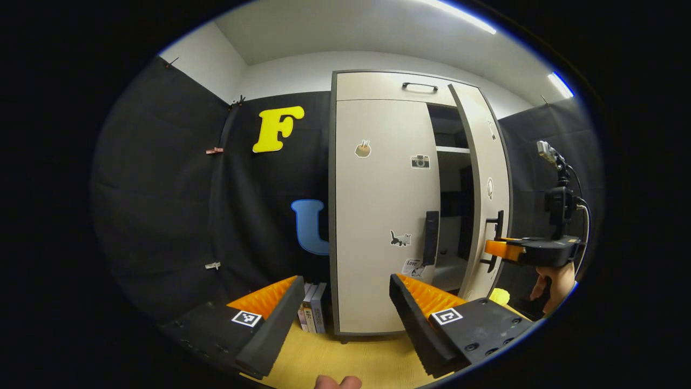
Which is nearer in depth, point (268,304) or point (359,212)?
point (268,304)
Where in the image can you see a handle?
(419,85)
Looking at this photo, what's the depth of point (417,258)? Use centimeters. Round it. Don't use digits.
thirty-seven centimetres
